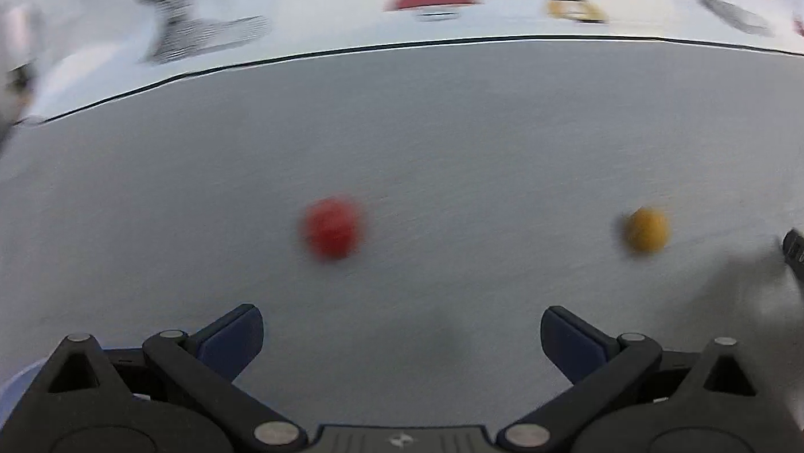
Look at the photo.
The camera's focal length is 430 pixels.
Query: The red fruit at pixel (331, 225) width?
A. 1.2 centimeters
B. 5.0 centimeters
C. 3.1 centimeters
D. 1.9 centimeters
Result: C
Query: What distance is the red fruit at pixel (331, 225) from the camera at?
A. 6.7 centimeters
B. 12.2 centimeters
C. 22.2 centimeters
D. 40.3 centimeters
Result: C
